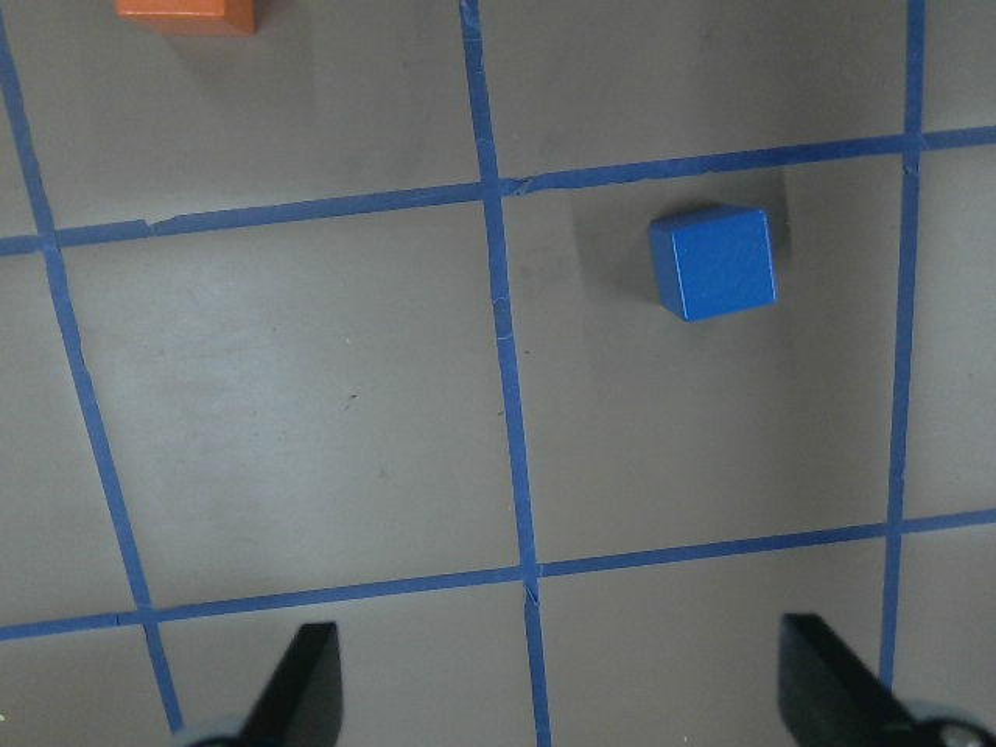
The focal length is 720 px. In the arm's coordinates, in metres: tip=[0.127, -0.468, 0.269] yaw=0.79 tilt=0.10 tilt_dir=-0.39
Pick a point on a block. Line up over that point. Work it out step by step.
Block: at (713, 268)
Going straight down, the gripper lands at: (504, 378)
Offset right in the picture ≈ 0.106 m
Offset up in the picture ≈ 0.065 m
Picture right, in the arm's axes = (cos(yaw), sin(yaw)) = (cos(0.79), sin(0.79)) = (0.704, 0.710)
Picture up, in the arm's axes = (-sin(yaw), cos(yaw)) = (-0.710, 0.704)
Move = offset right · picture right + offset up · picture up = 0.106 · (0.704, 0.710) + 0.065 · (-0.710, 0.704) = (0.028, 0.121) m
New position = tip + move = (0.127, -0.468) + (0.028, 0.121) = (0.155, -0.347) m
Length of the move = √(0.028² + 0.121²) = 0.124 m
Already lined up (within 0.02 m)? 0.124 ≥ 0.02, so no
